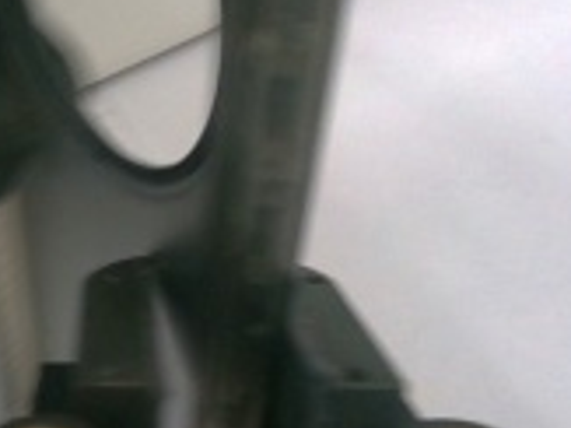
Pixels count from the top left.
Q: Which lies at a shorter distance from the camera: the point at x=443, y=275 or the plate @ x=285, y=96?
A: The plate @ x=285, y=96
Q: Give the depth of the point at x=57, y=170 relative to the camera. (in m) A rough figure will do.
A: 0.12 m
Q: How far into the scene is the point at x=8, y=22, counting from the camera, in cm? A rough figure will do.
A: 11 cm
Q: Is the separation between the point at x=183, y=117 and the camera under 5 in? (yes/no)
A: No
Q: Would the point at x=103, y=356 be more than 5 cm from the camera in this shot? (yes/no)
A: Yes
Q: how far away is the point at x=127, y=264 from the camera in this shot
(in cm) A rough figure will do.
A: 10 cm
